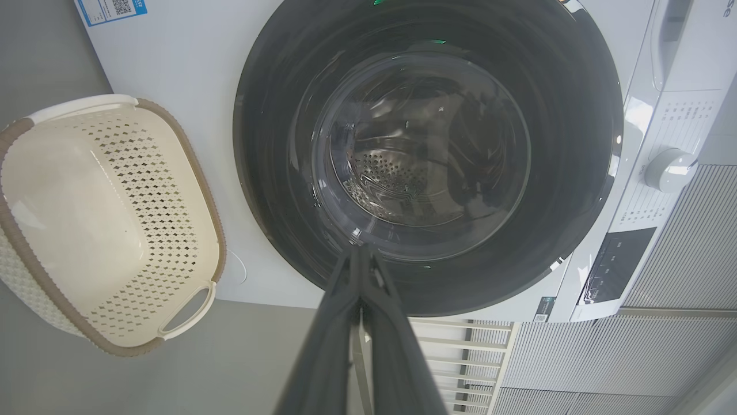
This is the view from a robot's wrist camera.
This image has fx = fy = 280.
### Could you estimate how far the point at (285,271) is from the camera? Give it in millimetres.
~497 millimetres

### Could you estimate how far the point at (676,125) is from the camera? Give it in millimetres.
~297 millimetres

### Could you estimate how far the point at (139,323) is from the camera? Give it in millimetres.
~356 millimetres

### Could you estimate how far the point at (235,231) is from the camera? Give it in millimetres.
~467 millimetres

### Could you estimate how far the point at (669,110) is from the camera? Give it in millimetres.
~290 millimetres

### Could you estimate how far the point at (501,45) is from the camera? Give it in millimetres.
~280 millimetres

